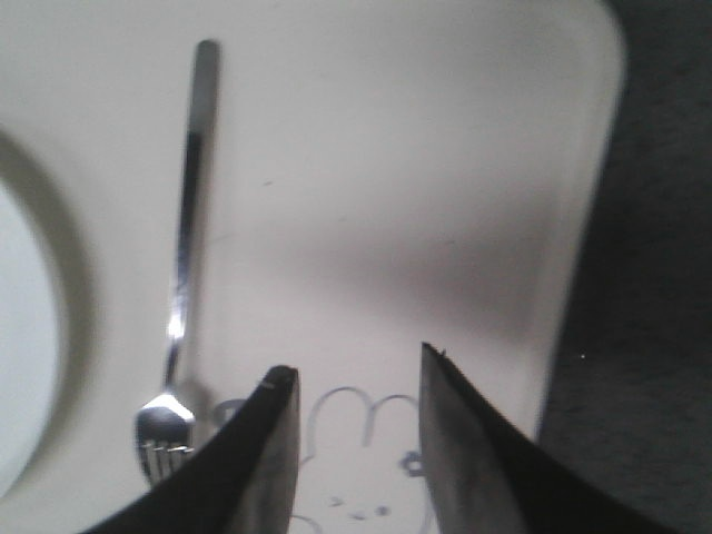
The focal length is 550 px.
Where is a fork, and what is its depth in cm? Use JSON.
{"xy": [164, 422], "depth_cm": 21.7}
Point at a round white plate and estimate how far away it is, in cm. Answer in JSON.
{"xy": [30, 355], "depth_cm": 22.8}
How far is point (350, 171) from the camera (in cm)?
21.4
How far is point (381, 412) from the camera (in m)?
0.222
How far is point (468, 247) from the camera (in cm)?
21.2
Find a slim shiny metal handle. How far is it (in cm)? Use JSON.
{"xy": [204, 97], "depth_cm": 21.8}
